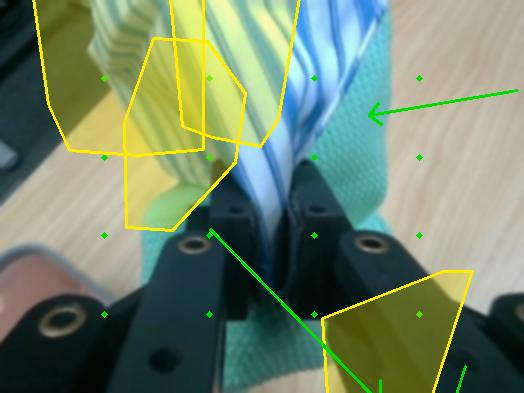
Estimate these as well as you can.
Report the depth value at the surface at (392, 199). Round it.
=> Maybe 35 centimetres.
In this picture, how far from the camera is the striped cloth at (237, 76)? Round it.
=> I'd say 9 centimetres.
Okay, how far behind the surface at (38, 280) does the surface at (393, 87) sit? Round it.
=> 9 centimetres more distance.
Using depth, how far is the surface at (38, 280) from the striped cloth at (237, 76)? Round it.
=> Looks like 32 centimetres.
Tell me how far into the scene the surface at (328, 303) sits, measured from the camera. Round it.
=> I'd estimate 9 centimetres.
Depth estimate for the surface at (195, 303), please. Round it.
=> Close to 6 centimetres.
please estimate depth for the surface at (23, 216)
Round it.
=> The depth is 40 centimetres.
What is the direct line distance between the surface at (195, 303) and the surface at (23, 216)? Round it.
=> 42 centimetres or so.
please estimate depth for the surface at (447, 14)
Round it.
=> Approximately 45 centimetres.
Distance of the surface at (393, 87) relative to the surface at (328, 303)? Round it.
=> Around 38 centimetres, point to point.
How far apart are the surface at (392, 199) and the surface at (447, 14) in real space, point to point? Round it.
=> Straight line: 25 centimetres.
